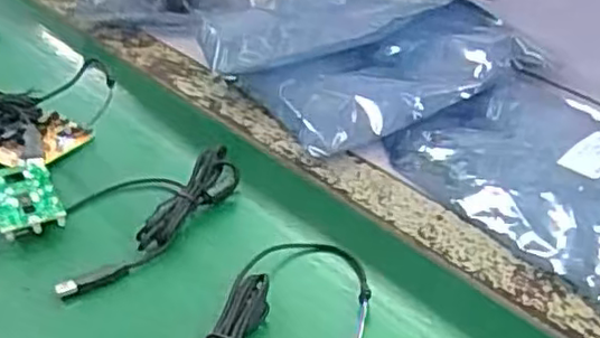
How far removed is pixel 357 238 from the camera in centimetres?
52.9

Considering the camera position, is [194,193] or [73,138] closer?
[194,193]

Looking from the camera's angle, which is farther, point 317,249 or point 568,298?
point 317,249

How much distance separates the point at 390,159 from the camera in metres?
0.612

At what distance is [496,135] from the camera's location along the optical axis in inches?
23.63

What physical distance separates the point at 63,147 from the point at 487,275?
0.385 meters

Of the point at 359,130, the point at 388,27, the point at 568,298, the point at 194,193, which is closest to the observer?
the point at 568,298

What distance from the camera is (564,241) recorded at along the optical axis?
1.606ft

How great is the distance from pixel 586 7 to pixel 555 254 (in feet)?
1.743

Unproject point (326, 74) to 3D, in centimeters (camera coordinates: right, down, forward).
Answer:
(2.8, -8.5, 67.2)

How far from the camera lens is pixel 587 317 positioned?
1.459 feet

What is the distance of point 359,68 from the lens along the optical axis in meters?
0.686

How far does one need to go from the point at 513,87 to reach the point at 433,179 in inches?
6.09

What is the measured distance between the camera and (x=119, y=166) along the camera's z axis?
2.120ft

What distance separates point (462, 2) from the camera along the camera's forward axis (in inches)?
28.97

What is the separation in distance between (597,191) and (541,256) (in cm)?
7.4

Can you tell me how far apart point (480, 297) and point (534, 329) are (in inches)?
1.77

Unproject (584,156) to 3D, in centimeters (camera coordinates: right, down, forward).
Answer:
(22.6, -1.1, 53.7)

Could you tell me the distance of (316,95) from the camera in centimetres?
66.1

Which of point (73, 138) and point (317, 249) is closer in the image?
point (317, 249)

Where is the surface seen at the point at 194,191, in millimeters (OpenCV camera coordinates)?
(-78, 20, 566)

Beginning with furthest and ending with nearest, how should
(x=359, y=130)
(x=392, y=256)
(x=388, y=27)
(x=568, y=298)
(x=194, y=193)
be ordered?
(x=388, y=27) > (x=359, y=130) > (x=194, y=193) > (x=392, y=256) > (x=568, y=298)

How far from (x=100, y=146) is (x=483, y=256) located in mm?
366
